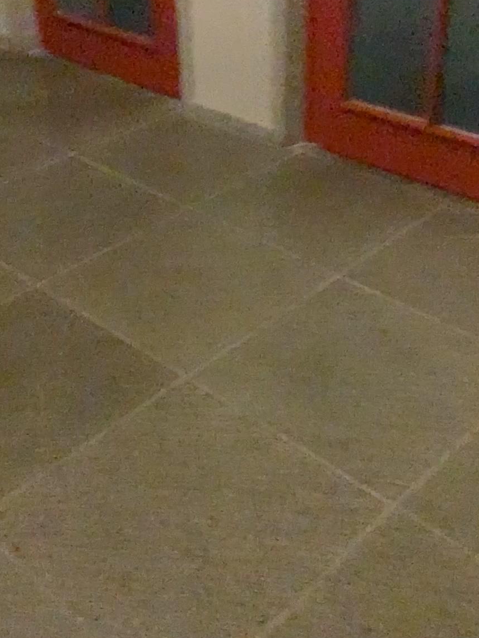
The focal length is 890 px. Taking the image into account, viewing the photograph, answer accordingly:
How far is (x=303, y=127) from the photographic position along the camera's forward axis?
3.52 m

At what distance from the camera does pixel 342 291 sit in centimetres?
277

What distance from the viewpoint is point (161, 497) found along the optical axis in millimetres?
2105

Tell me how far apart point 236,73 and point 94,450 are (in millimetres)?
1949

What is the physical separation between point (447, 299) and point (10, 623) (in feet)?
5.12

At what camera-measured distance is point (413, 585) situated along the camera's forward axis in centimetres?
189

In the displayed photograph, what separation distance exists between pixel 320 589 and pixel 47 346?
1.12 meters

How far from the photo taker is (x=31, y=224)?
10.4 ft

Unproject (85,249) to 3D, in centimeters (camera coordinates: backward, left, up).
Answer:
(-302, 52, 24)

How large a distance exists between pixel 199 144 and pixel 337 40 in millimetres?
723

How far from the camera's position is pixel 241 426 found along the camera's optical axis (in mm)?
2297

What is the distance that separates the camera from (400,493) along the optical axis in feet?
6.88

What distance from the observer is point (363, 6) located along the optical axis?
3.56 m

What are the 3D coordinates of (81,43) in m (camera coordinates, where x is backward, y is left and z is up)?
(-4.31, 0.77, 1.34)

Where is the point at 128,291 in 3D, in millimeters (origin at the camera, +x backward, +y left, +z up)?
(-2808, 351, 87)

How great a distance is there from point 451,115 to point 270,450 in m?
1.63

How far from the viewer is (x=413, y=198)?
3.25m
